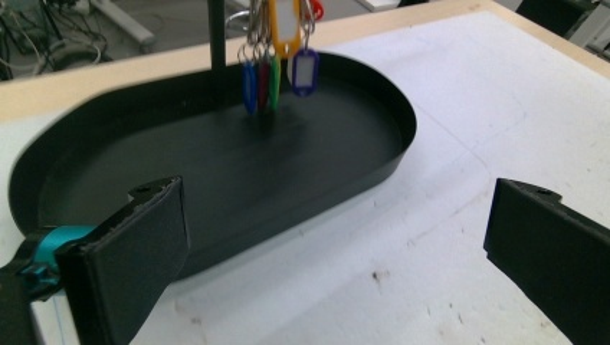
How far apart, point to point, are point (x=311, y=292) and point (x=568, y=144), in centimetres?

Approx. 32.7 cm

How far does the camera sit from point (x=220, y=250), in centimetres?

Approx. 18.7 cm

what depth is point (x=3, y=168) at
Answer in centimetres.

Approx. 22.0 cm

